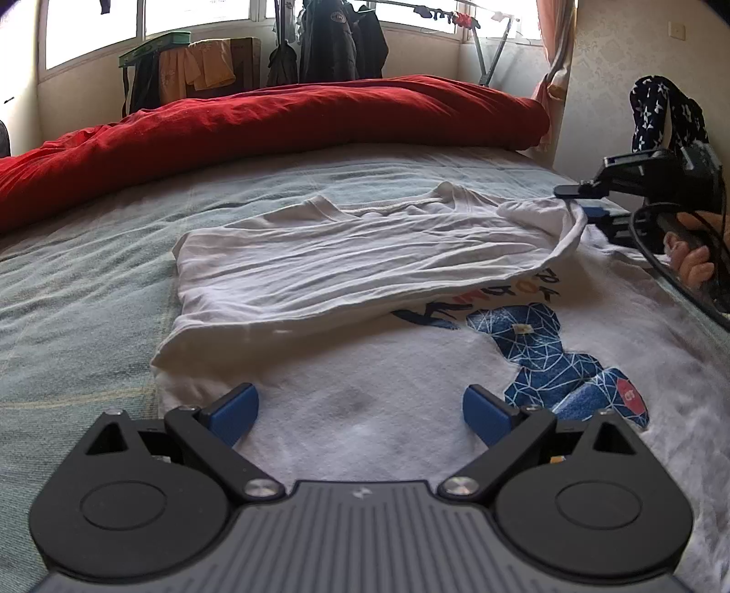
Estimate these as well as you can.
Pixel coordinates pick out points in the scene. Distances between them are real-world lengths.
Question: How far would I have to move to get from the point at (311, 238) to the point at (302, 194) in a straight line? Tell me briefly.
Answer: Around 131mm, point to point.

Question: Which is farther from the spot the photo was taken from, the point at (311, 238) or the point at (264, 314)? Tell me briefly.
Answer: The point at (311, 238) is deeper.

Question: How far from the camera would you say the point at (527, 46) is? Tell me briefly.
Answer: Depth: 1469mm.

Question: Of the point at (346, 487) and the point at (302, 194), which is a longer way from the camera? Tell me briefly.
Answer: The more distant is the point at (302, 194).

